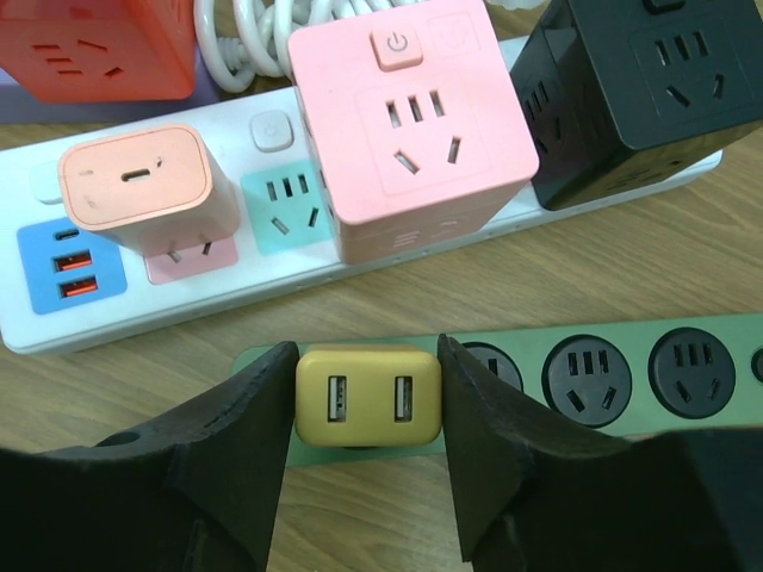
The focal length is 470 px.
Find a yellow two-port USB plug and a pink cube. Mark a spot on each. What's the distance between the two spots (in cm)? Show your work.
Yellow two-port USB plug: at (367, 397), depth: about 12.5 cm
Pink cube: at (411, 119), depth: about 13.6 cm
Gap in the image plane: about 7.9 cm
Depth gap = 13.6 - 12.5 = 1.1 cm
Distance = sqrt(gap in the image plane^2 + depth gap^2) = sqrt(7.9^2 + 1.1^2) = 8.0 cm
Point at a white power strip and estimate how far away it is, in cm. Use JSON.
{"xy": [156, 318], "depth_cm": 18.8}
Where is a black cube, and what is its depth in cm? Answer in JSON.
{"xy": [643, 84], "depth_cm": 13.7}
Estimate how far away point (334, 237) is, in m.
0.18
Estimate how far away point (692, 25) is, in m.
0.14
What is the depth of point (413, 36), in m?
0.14
